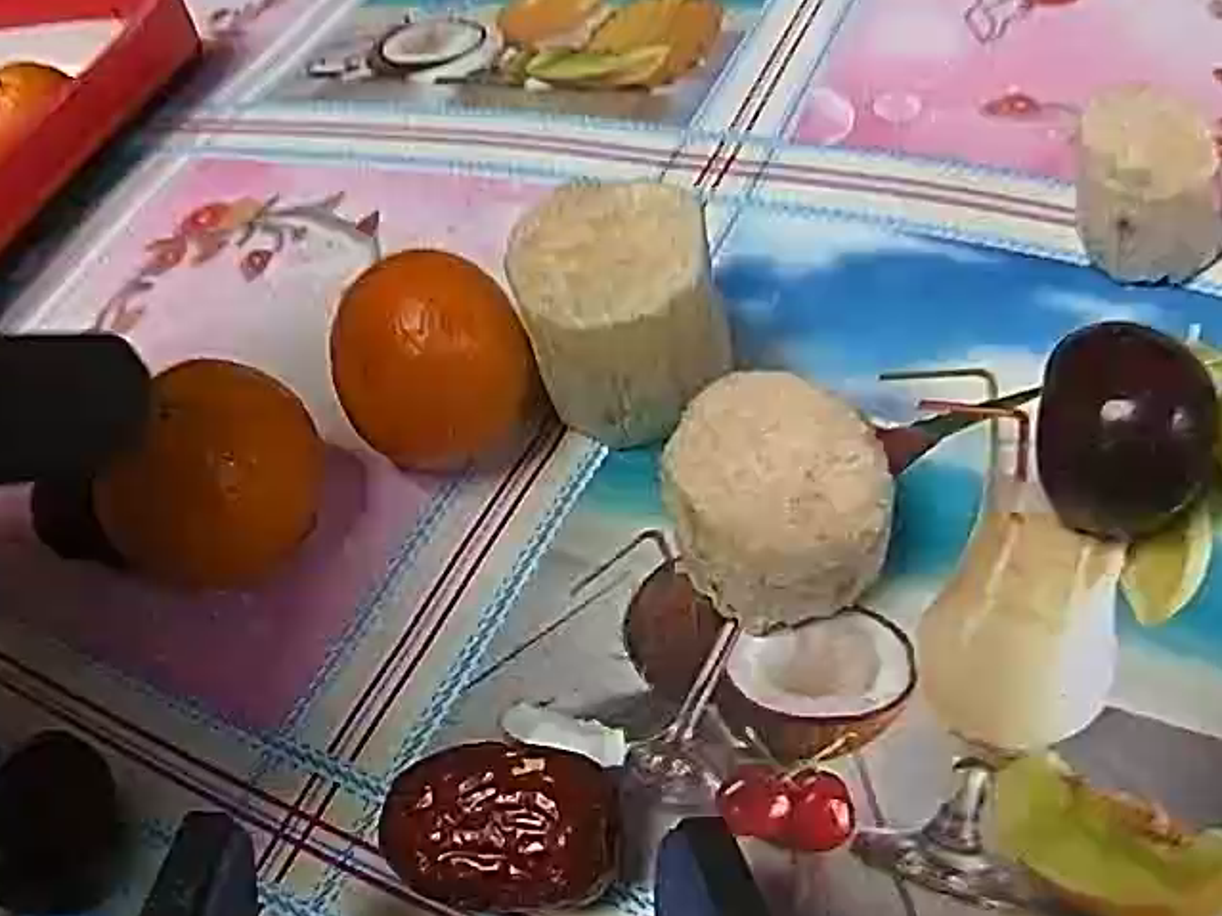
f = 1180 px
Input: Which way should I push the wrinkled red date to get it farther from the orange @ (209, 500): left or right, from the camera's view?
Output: right
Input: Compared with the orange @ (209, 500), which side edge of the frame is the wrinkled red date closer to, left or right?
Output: right
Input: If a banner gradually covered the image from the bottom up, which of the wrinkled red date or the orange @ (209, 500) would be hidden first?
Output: the wrinkled red date
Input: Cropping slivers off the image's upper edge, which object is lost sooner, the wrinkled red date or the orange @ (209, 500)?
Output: the orange
